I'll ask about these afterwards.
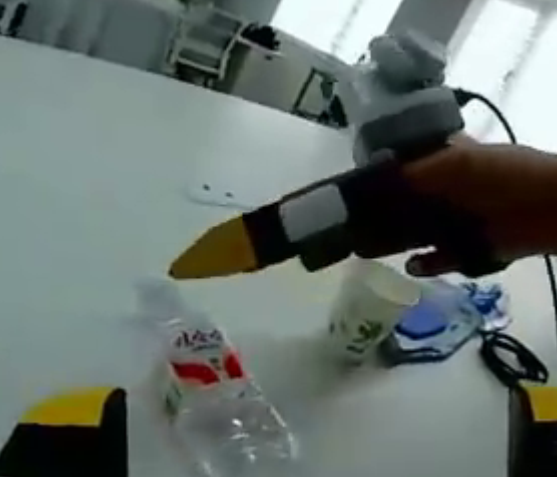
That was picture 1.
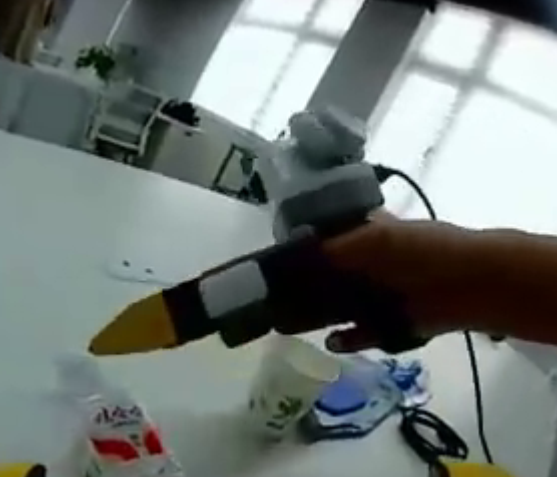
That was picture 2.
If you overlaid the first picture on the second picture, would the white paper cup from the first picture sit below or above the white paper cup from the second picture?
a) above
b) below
a
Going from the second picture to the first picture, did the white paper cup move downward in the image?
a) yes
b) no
b
